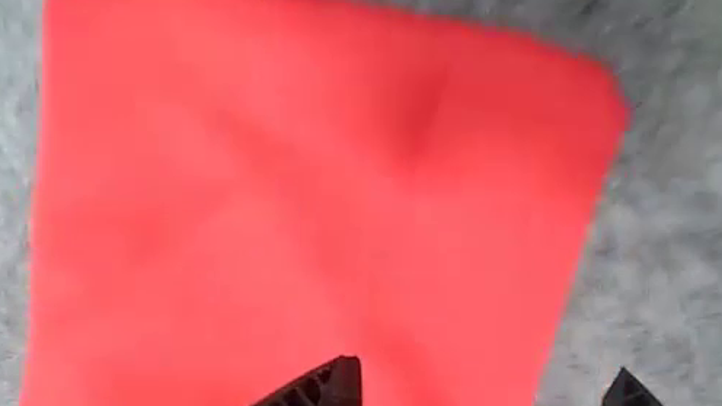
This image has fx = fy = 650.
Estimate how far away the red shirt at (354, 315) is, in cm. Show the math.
Actual size ~ 16.3 cm
Endpoints: (32, 251), (546, 354)
Size in the image = sqrt((546 - 32)**2 + (354 - 251)**2) = 524 px
Depth = focal length * actual size / size in the image = 650 * 16.3 / 524 = 20.2 cm
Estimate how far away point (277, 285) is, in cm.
19.8
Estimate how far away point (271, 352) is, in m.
0.204
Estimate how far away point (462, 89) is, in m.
0.177
